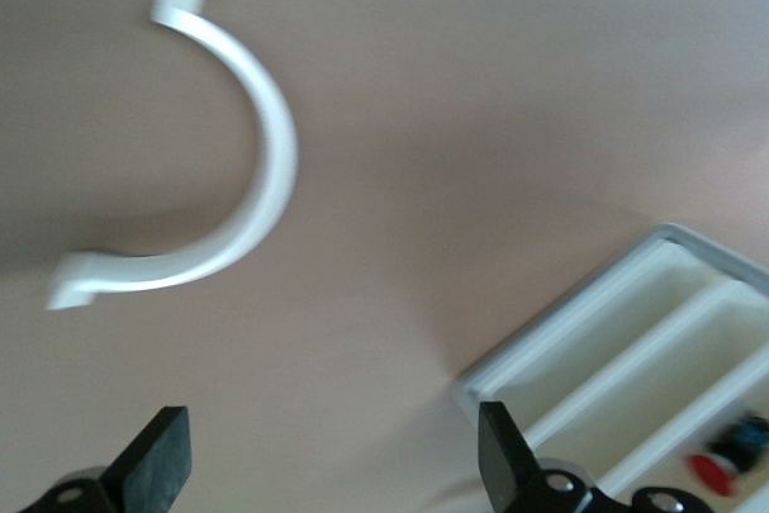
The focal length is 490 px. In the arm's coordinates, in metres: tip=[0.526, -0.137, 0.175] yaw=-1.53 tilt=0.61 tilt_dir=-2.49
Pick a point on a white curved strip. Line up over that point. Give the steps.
White curved strip: at (86, 274)
Going straight down, the gripper lands at: (240, 185)
Gap right in the image ≈ -0.096 m
Gap up in the image ≈ -0.030 m
Image right, in the arm's axes = (cos(yaw), sin(yaw)) = (cos(-1.53), sin(-1.53)) = (0.041, -0.999)
Image up, in the arm's axes = (-sin(yaw), cos(yaw)) = (0.999, 0.041)
Move = gap right × image right + gap up × image up = -0.096 × (0.041, -0.999) + (-0.030) × (0.999, 0.041) = (-0.034, 0.095) m
New position = tip + move = (0.526, -0.137) + (-0.034, 0.095) = (0.492, -0.042) m
Distance to move = √((-0.034)² + 0.095²) = 0.101 m
Lined up to begin with (within 0.02 m)? 0.101 ≥ 0.02, so no
